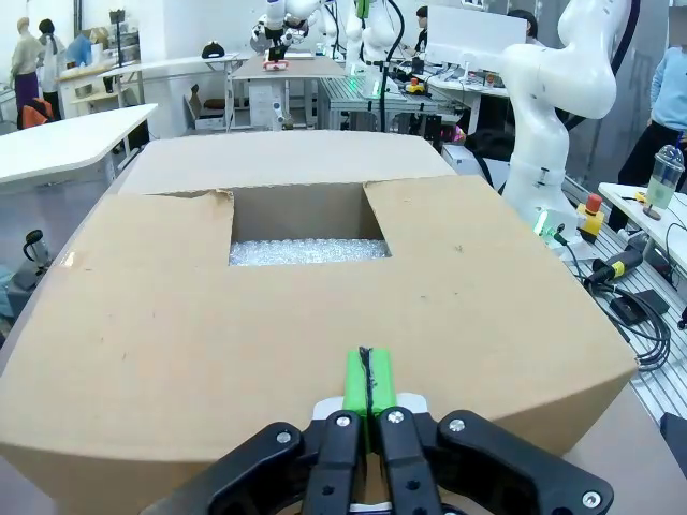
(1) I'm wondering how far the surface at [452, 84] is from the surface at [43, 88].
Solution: Approximately 487.5 cm.
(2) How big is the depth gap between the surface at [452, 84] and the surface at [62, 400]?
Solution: Roughly 184.0 cm.
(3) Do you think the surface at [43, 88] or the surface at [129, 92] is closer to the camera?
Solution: Going with the surface at [129, 92].
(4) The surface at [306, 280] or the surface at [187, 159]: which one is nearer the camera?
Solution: The nearer one is the surface at [306, 280].
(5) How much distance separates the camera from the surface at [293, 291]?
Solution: Approximately 21.5 cm.
